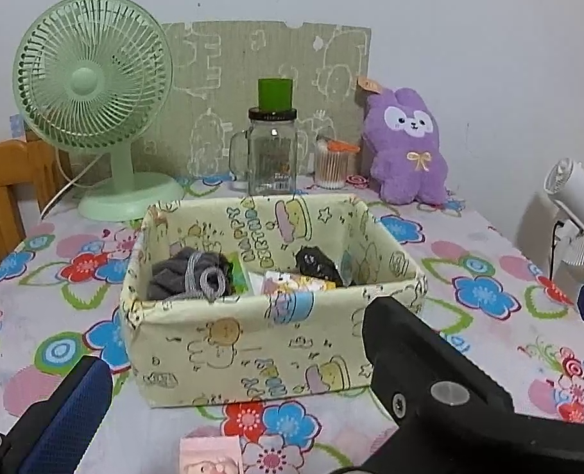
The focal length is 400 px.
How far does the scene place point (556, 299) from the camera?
1.266 ft

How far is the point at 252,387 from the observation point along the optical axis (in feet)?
0.828

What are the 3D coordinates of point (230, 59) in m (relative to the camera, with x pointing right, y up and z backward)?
(-0.102, 0.304, -0.621)

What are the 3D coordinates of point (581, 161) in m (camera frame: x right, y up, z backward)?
(0.745, 0.198, -0.803)

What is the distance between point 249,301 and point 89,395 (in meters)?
0.131

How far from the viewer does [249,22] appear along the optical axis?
23.49 inches

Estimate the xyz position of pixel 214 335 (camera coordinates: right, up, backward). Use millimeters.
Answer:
(-45, -58, -223)

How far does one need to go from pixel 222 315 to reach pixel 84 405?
12.8 centimetres

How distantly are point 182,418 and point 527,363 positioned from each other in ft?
0.968

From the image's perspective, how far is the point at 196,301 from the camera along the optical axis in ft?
0.699

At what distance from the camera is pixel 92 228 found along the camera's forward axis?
1.654 ft

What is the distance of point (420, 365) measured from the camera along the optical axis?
0.079m

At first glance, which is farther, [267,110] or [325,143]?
[325,143]

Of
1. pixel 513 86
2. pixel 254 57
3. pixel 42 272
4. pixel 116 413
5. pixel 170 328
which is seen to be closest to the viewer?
pixel 170 328

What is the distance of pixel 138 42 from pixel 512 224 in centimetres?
86.7

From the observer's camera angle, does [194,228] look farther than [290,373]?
Yes

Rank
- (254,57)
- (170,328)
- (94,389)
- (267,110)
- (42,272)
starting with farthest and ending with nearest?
(254,57), (267,110), (42,272), (170,328), (94,389)

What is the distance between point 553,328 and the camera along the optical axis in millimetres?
341

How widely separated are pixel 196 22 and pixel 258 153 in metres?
0.269

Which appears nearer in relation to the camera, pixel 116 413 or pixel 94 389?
pixel 94 389

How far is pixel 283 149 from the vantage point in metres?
0.558

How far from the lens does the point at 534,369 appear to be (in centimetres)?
29.0

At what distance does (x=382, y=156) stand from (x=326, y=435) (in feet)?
1.558
